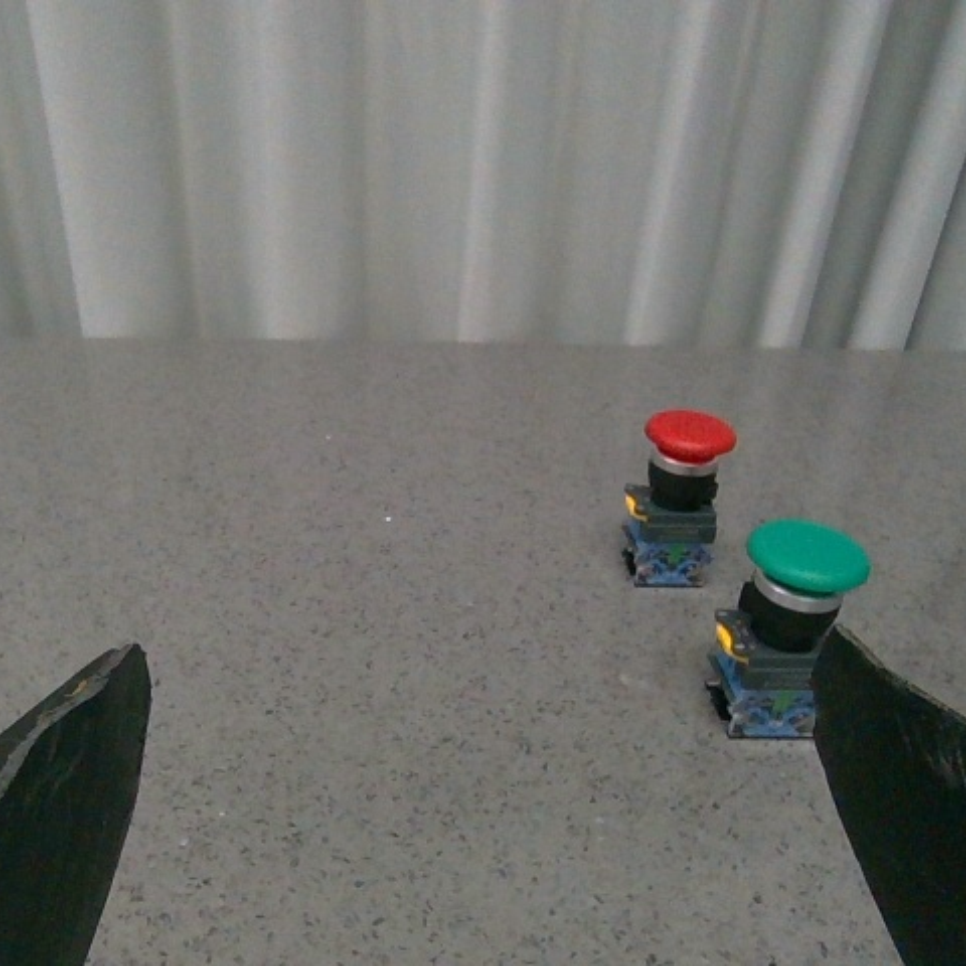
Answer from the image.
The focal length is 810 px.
Ignoring sideways offset, the red button at [697, 437] is ahead of the fingertips along the approach axis by 231 mm.
To bring the tool in line with the red button at [697, 437], nudge it right.
Measured left/right from the fingertips, the green-capped button at [803, 554] sits 128 mm right.
Ignoring sideways offset, the green-capped button at [803, 554] is ahead of the fingertips along the approach axis by 143 mm.
